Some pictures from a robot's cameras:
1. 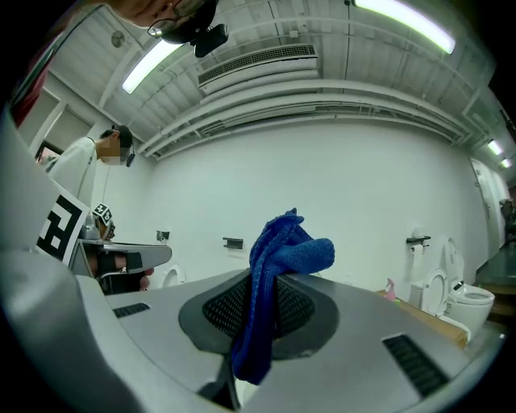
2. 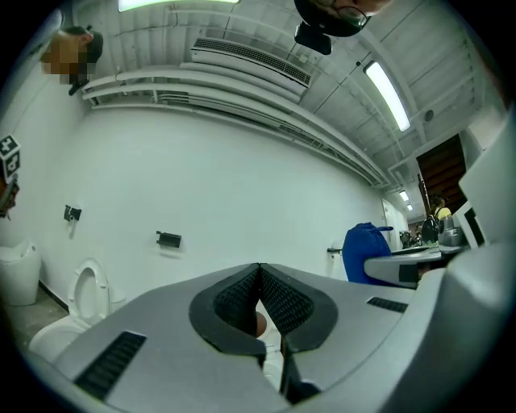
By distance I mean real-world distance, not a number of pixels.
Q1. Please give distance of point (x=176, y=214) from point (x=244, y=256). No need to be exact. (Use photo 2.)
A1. 72cm.

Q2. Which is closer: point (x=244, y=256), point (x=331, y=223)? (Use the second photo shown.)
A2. Point (x=244, y=256).

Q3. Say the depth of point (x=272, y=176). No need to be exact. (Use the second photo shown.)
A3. 145cm.

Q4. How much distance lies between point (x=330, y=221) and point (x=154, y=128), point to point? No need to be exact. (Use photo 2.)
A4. 268cm.

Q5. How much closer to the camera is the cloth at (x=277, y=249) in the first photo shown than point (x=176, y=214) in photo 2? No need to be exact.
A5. 85cm.

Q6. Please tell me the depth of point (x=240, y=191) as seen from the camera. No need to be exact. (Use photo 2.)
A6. 123cm.

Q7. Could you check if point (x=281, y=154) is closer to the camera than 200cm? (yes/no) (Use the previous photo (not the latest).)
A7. Yes.

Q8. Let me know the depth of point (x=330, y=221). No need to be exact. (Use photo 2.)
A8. 158cm.

